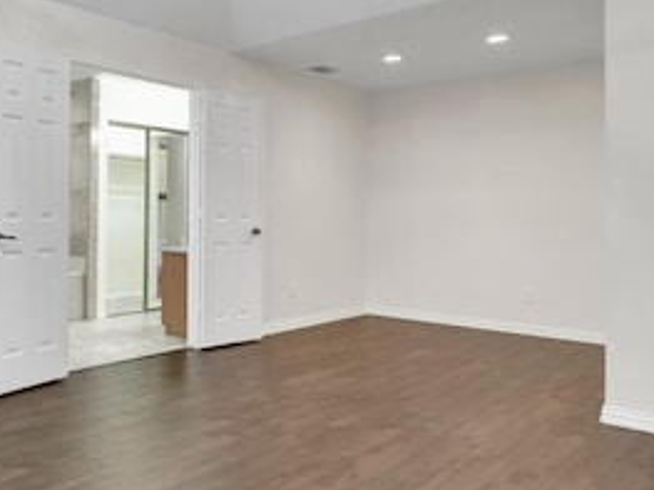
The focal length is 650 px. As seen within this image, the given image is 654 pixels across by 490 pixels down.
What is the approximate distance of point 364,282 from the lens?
7.20 metres

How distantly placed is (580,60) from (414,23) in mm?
2093

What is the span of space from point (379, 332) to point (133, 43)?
340 cm

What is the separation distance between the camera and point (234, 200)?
5.30 meters

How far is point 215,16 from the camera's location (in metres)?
4.77

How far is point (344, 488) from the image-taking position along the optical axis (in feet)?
8.90

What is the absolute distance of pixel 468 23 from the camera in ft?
15.4

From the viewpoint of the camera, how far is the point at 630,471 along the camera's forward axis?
315cm

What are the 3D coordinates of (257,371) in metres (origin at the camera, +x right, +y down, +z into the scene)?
(-0.52, 0.87, 4.51)

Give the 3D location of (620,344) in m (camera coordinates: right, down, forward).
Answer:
(1.46, 0.50, 3.77)

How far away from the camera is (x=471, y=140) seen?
6634 millimetres

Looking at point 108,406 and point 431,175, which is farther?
point 431,175

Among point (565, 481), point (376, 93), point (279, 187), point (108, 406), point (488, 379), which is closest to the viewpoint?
point (565, 481)

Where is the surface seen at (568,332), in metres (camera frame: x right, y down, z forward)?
(1.99, 0.73, 6.19)

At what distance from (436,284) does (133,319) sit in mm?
3095

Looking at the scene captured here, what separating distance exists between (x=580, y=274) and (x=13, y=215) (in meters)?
4.76

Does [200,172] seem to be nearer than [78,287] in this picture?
Yes

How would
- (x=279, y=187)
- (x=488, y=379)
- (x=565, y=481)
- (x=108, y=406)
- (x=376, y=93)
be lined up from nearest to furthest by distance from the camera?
1. (x=565, y=481)
2. (x=108, y=406)
3. (x=488, y=379)
4. (x=279, y=187)
5. (x=376, y=93)

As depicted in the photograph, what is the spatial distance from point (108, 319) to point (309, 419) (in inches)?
141

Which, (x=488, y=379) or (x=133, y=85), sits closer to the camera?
(x=488, y=379)

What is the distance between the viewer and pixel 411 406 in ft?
12.8

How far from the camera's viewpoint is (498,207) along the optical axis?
21.5ft

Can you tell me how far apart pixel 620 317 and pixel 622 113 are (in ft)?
3.49
